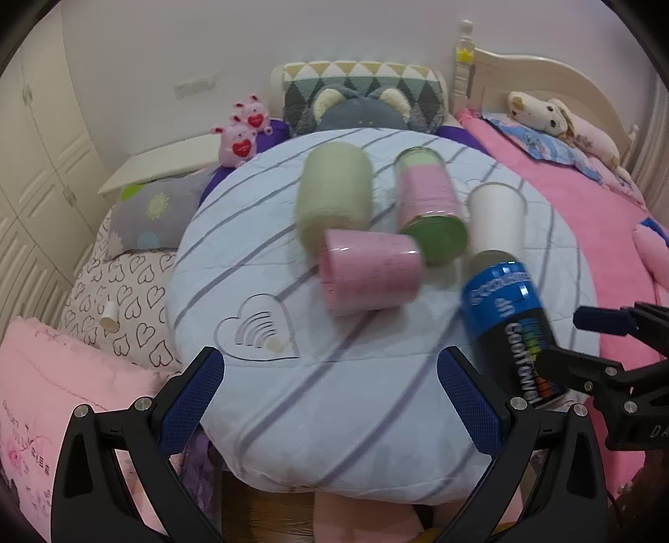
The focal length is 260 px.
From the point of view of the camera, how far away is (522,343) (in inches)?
4.86

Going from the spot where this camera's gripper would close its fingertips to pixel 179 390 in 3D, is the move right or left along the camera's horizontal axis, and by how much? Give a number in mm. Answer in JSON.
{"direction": "left", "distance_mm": 51}

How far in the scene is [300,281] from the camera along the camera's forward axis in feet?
0.738

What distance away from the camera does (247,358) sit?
0.182 metres

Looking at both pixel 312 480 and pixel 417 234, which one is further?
pixel 417 234

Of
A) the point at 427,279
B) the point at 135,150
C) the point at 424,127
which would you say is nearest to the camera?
the point at 427,279

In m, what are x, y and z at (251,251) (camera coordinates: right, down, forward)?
(-0.077, -0.023, 0.249)

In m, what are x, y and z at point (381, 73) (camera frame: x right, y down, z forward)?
(0.215, -0.817, 0.795)

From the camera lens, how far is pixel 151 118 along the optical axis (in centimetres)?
100.8

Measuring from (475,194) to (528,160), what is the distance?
82.4cm

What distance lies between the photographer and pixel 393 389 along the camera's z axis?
164mm

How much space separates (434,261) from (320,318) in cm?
11.9

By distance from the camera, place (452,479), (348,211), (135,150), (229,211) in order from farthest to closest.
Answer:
(135,150) > (229,211) > (348,211) > (452,479)

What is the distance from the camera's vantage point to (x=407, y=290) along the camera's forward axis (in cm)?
17.6

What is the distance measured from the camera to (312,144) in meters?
0.395

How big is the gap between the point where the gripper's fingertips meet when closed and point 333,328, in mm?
66

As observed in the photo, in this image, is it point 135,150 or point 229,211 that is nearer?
point 229,211

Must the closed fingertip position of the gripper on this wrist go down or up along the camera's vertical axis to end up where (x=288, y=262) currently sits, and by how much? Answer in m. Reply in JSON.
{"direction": "up", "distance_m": 0.046}

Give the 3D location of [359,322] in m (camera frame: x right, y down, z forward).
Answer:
(0.024, 0.037, 0.199)

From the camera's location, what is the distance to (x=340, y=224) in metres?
0.202

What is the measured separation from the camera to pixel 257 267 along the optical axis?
0.775 ft

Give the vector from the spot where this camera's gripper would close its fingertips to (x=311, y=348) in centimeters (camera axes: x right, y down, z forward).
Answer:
(-1.3, 2.0, 5.6)

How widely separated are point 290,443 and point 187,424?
100 mm

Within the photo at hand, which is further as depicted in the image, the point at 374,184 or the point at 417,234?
the point at 374,184

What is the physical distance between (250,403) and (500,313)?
0.183 m

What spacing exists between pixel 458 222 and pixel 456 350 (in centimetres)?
13.1

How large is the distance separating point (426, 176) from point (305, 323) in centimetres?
17.6
